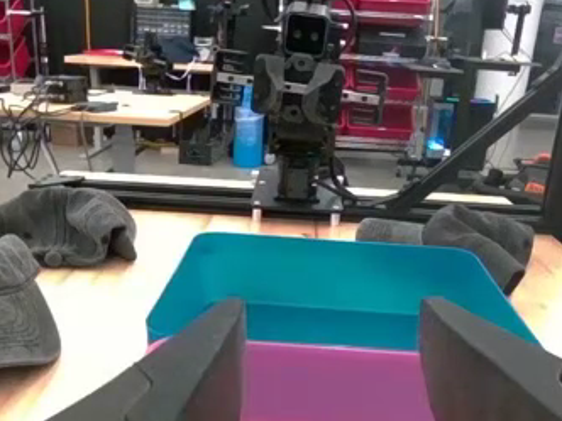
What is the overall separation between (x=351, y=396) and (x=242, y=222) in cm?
44.8

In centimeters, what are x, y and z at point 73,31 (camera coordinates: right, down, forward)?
(-146.8, -126.6, 391.9)

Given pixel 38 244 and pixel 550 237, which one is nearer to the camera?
pixel 38 244

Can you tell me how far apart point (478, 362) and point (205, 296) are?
1.391 ft

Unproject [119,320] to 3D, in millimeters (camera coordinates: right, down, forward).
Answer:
(-146, 100, 493)

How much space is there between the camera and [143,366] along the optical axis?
0.07 m

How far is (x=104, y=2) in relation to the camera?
12.702 feet

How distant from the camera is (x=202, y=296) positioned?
478 millimetres

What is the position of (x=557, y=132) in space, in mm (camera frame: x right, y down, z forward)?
(393, -110, 776)

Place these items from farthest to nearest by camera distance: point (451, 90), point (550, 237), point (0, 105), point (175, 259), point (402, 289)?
point (451, 90) → point (0, 105) → point (550, 237) → point (175, 259) → point (402, 289)

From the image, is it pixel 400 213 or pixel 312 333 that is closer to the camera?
pixel 312 333

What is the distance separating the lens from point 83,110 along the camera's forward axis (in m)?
2.08

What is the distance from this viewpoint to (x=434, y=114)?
367.1 centimetres

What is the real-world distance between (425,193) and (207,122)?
176.9 centimetres

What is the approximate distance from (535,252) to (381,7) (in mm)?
3136

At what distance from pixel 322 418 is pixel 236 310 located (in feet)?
0.89

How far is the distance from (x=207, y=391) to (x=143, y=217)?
71.0 centimetres

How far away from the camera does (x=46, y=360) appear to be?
0.41 meters

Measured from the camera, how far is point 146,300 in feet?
1.74

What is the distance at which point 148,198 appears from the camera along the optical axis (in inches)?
31.62

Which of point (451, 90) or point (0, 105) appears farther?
point (451, 90)

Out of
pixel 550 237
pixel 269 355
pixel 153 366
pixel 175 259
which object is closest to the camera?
pixel 153 366

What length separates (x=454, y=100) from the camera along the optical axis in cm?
363.1
